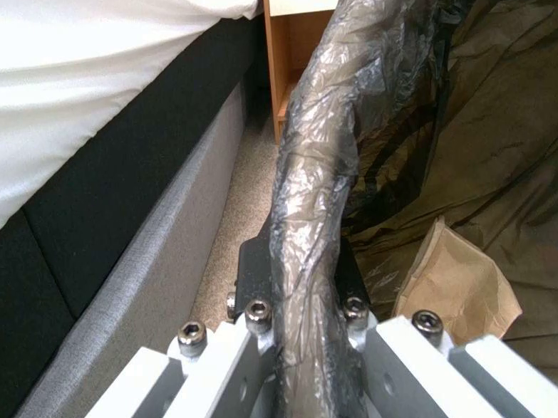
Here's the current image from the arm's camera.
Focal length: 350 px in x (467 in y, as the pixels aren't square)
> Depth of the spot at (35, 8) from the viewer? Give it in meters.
0.293 m
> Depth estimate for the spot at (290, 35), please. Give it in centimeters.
115.2 cm
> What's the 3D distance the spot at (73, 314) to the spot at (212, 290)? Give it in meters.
0.295 m
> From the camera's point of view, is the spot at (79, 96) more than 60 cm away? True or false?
false
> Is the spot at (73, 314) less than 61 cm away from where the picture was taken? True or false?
true
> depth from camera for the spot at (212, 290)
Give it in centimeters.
64.4 cm
